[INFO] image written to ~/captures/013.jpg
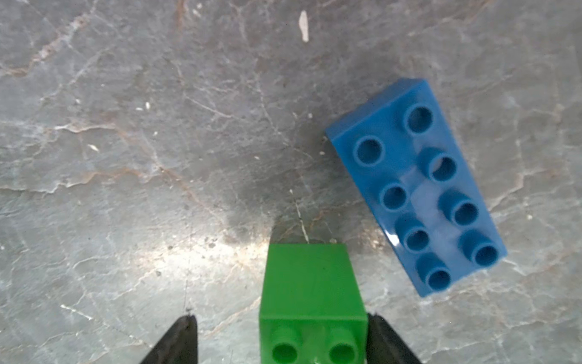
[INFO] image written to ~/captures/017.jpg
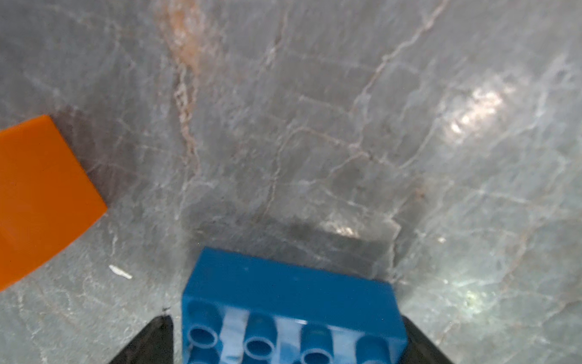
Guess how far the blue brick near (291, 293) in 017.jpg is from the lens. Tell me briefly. I'd estimate 8.5 centimetres.
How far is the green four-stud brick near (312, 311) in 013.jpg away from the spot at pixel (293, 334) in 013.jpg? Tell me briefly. Around 0.8 centimetres.
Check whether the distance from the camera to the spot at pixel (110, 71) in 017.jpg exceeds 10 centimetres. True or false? false
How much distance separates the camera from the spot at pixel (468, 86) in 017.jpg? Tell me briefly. Roughly 6.8 centimetres.
